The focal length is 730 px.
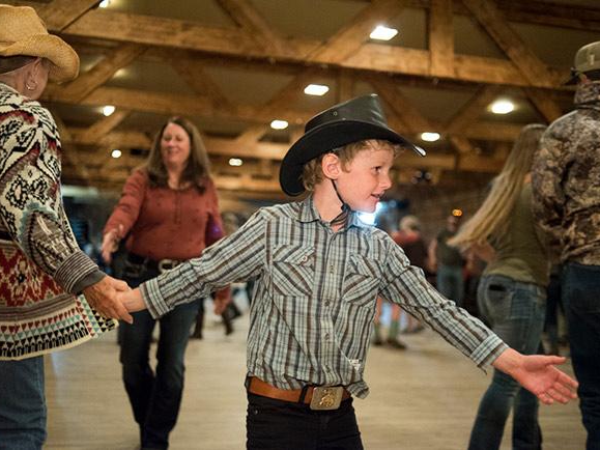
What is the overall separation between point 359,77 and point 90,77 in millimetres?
3435

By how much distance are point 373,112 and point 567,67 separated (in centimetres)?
809

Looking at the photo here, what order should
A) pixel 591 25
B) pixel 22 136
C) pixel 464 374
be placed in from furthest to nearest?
pixel 591 25, pixel 464 374, pixel 22 136

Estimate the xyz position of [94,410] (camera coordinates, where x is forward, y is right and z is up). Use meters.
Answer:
(4.41, -1.24, -1.12)

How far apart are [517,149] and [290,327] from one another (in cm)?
180

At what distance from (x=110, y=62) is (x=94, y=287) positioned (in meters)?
7.08

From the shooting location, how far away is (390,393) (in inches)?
206

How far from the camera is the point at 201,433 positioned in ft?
12.8

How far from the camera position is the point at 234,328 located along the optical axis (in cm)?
972

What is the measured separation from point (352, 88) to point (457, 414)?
5336 millimetres

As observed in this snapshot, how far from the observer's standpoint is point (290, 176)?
81.3 inches

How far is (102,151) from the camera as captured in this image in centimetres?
1693

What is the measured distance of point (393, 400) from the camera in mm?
4971

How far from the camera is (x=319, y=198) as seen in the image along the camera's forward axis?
198 centimetres

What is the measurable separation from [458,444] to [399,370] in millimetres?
2558

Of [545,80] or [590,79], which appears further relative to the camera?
[545,80]

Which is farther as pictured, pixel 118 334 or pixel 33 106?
pixel 118 334

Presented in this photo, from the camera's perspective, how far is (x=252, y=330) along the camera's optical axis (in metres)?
1.95

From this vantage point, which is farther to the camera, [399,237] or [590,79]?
[399,237]

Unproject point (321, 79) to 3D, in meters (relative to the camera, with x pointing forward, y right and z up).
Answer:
(9.75, 0.29, 1.95)

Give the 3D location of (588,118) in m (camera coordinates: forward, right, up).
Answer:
(2.64, 1.04, 0.38)

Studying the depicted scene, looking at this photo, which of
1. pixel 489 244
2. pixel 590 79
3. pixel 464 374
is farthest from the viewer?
pixel 464 374

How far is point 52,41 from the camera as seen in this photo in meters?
2.00
